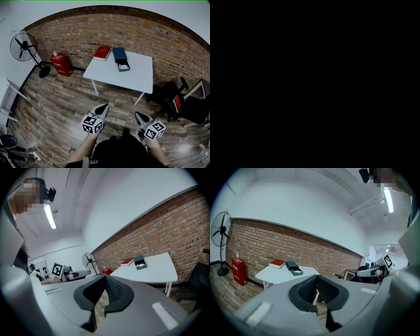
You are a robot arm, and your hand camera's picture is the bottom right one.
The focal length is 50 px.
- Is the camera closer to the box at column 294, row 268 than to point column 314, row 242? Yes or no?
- Yes
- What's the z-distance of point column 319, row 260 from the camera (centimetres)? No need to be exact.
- Roughly 114 centimetres from the viewpoint.
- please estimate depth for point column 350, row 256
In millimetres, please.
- That's 1586 millimetres.
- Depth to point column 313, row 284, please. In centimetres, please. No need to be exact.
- Maybe 9 centimetres.
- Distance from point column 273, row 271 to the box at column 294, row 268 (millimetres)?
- I'd say 288 millimetres.
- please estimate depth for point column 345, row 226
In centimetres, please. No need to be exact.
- Approximately 126 centimetres.
